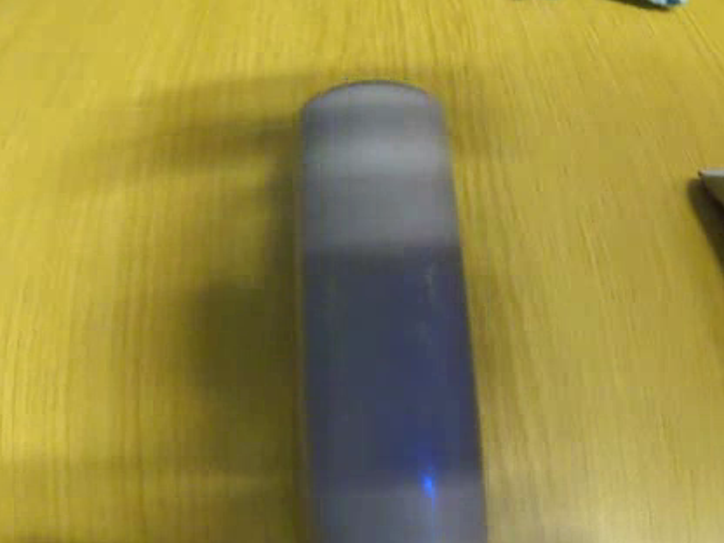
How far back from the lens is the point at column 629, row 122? around 196 mm
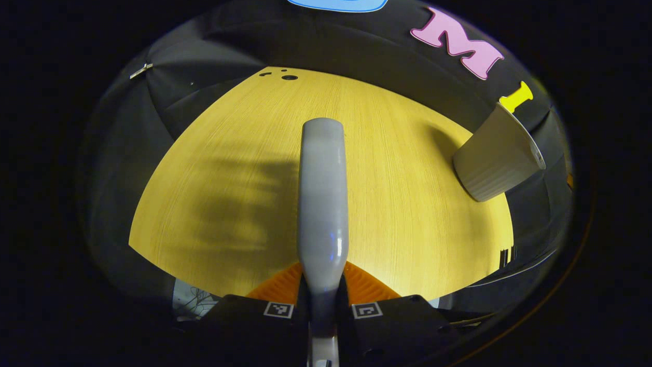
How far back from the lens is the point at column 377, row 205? around 266 mm
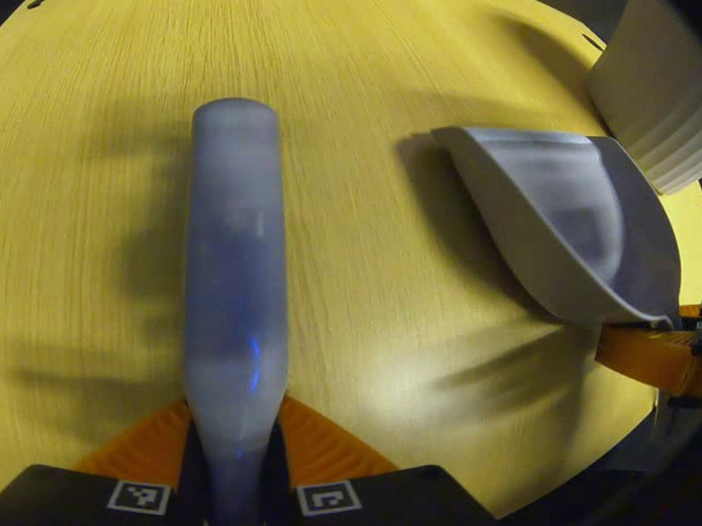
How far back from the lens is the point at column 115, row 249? around 144 mm
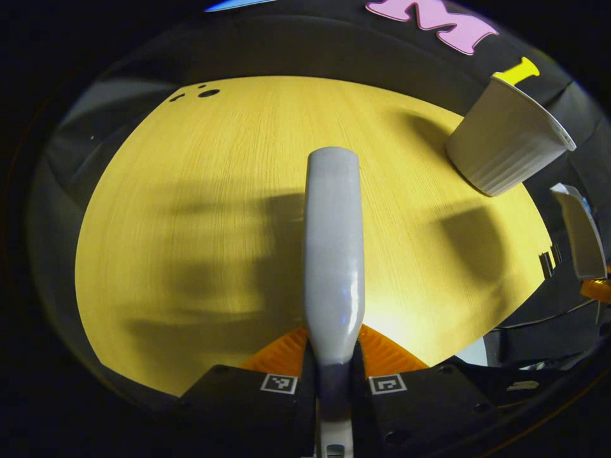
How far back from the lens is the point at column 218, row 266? around 195 mm
